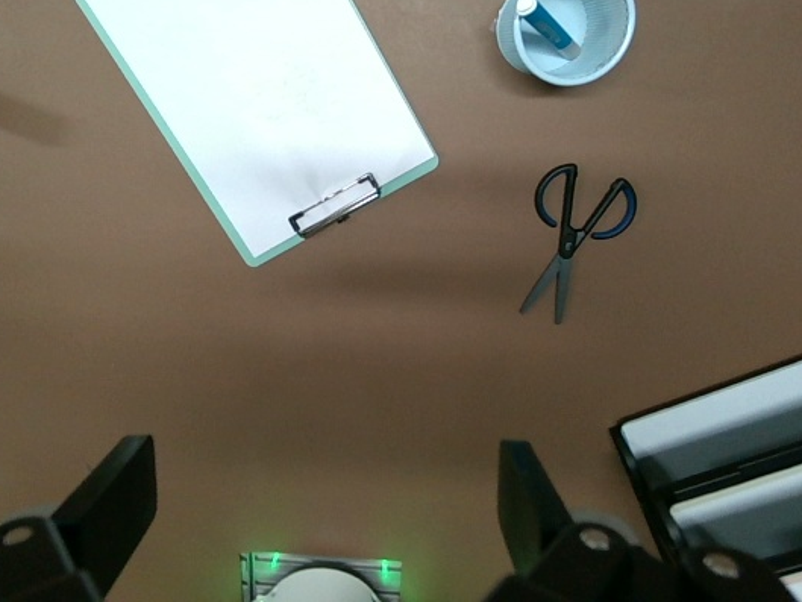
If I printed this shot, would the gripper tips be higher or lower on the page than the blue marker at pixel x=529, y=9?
Lower
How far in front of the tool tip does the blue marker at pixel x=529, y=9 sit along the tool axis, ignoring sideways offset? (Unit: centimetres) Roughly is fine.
28 cm
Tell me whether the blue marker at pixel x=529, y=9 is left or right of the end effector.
Right
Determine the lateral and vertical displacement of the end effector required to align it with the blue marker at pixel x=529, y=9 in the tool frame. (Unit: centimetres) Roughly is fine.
Right 13 cm / up 19 cm
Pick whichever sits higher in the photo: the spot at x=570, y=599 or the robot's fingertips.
The robot's fingertips
